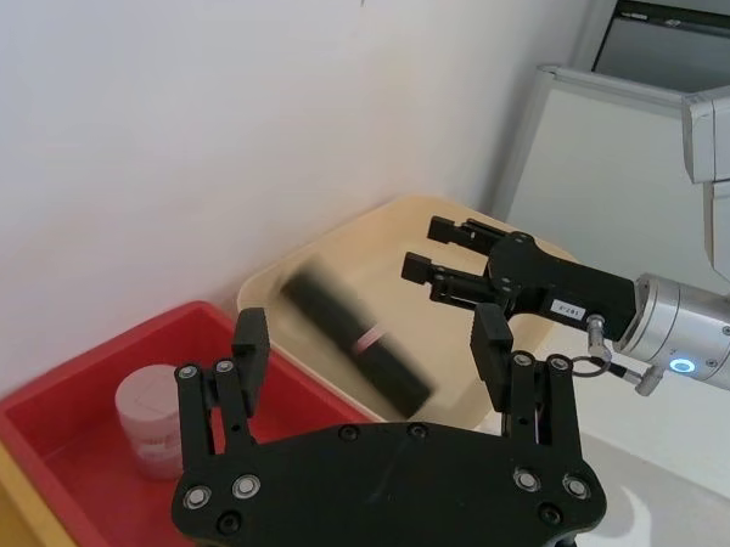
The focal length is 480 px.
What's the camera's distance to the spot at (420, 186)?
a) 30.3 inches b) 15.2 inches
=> a
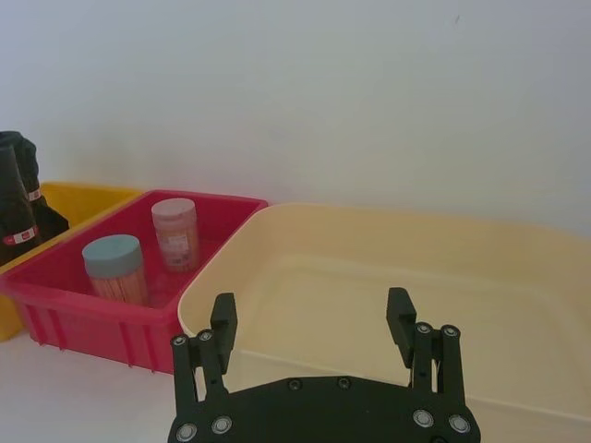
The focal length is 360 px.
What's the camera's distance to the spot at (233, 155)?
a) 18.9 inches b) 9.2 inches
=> a
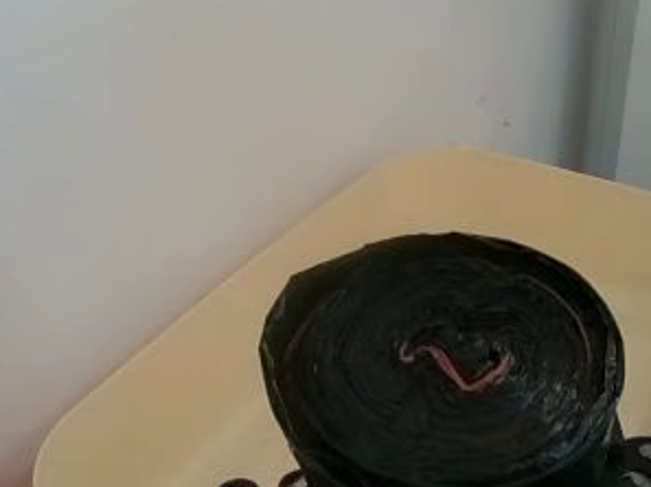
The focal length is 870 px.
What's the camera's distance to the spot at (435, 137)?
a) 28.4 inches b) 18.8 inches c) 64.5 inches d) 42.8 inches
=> a
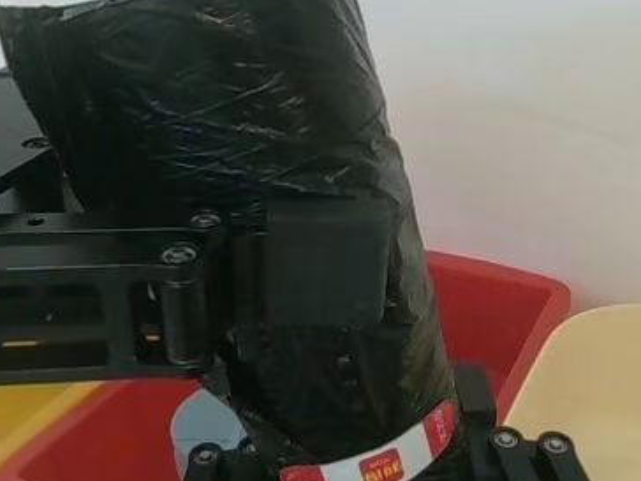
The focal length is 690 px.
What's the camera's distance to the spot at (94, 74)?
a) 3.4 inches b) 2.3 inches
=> a
